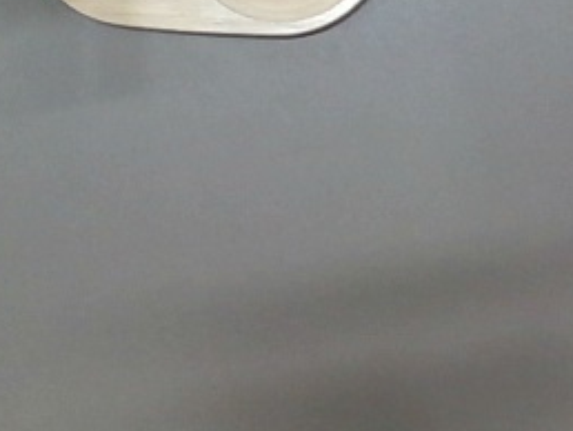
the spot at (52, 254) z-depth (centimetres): 56
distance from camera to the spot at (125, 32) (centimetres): 53
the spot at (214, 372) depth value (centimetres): 56
